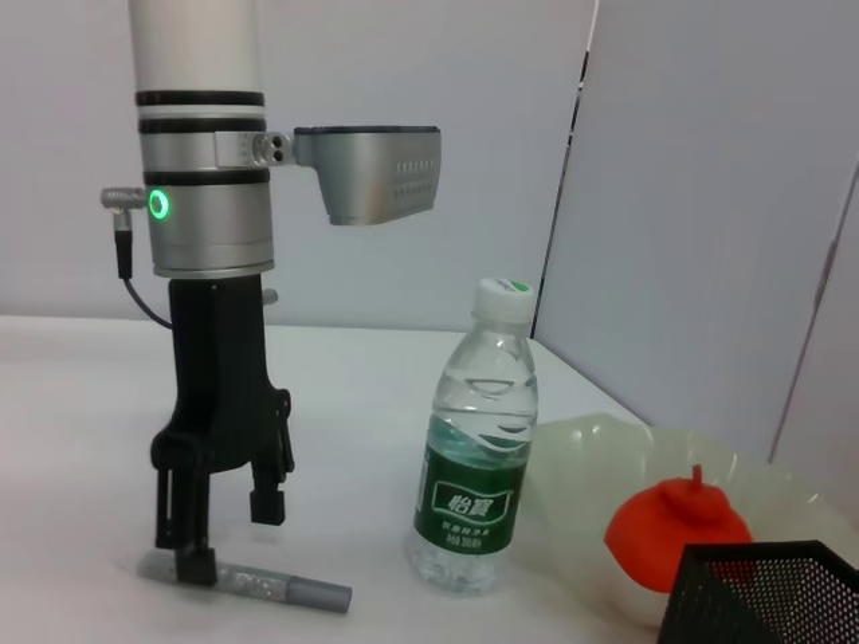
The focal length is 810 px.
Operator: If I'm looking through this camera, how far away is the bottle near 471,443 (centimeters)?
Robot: Close to 43.8 centimeters.
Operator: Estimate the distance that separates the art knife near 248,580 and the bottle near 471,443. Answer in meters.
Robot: approx 0.137 meters
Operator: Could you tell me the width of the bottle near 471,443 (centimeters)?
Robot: Somewhere near 5.7 centimeters.
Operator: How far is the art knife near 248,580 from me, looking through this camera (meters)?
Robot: The camera is 0.430 meters from the art knife near 248,580.
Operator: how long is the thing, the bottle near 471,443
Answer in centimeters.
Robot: About 17.8 centimeters, I think.
